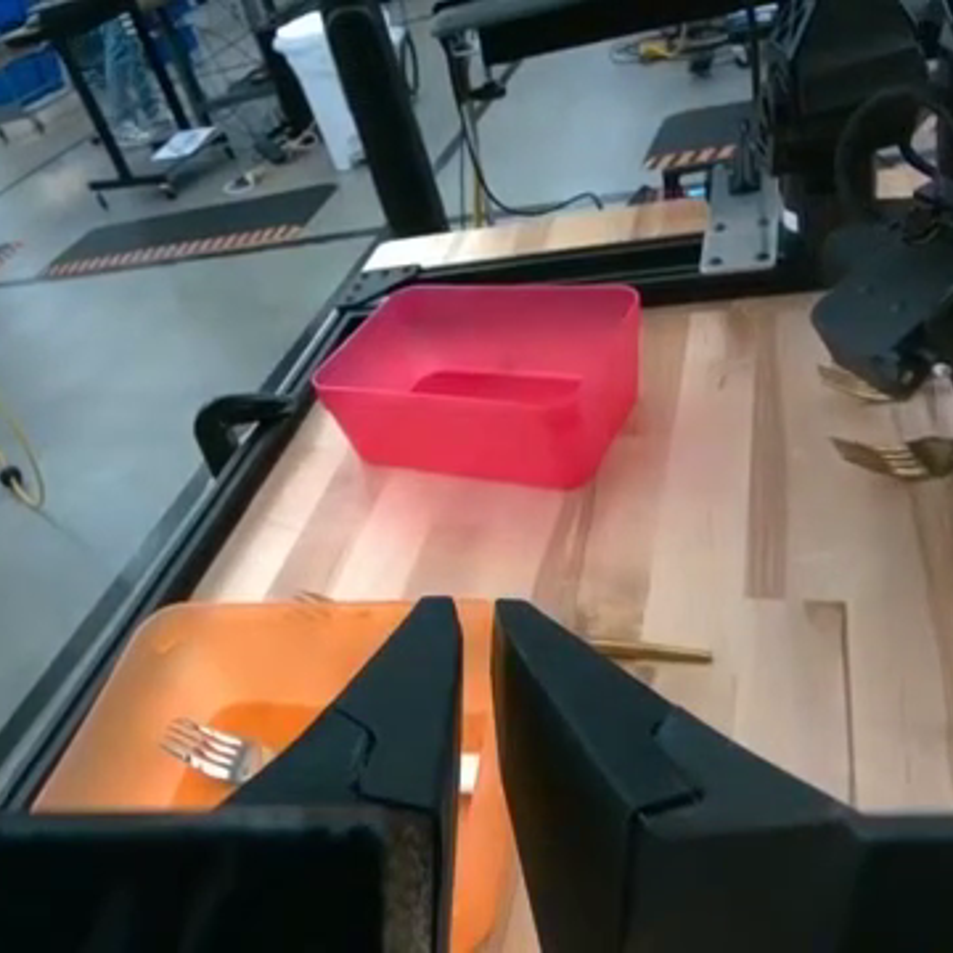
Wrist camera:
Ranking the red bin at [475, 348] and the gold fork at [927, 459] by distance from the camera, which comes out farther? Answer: the red bin
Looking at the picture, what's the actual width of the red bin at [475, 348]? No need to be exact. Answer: 20 cm
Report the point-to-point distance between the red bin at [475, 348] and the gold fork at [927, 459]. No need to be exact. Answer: 29 cm
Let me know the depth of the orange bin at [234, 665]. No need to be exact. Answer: 43 cm
